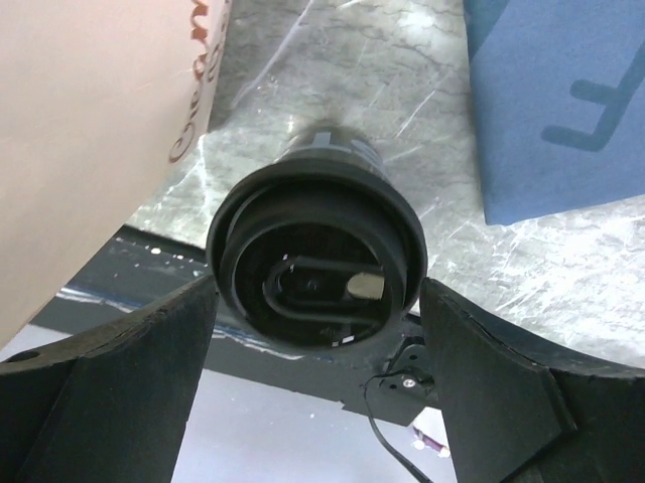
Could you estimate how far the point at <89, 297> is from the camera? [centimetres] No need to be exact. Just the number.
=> 31
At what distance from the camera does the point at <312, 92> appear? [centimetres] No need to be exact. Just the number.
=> 21
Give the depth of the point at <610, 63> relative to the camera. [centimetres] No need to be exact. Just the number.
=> 19
